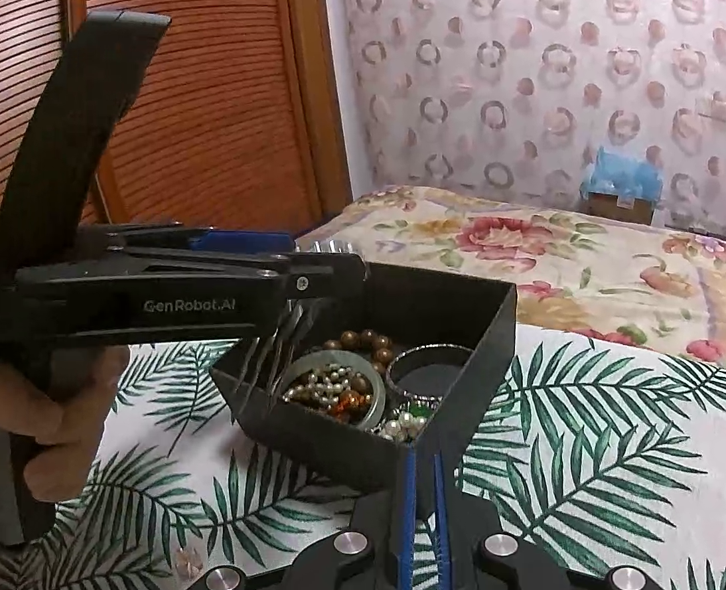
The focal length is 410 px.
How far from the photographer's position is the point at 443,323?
0.26m

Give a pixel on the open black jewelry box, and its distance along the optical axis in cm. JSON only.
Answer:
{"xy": [480, 354], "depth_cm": 18.5}

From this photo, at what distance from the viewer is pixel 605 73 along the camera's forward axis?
1436 millimetres

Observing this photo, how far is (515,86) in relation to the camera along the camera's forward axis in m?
1.70

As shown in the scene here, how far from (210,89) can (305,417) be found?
1.10 m

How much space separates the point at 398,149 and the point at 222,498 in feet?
7.27

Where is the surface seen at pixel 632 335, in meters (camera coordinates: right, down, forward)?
(0.497, 0.059, 0.639)

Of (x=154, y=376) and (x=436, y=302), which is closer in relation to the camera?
(x=436, y=302)

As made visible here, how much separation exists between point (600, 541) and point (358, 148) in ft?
7.81

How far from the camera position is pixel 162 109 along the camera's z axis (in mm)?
868

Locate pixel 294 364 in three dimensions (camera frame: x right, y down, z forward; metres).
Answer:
(-0.044, 0.043, 0.253)

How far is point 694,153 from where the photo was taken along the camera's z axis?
1331mm

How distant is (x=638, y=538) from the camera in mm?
126

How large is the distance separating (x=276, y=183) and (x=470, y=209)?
2.076 ft

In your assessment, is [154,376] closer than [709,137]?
Yes

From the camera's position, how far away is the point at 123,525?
0.19 m

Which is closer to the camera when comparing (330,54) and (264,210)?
(264,210)

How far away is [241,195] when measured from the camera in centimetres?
115.3
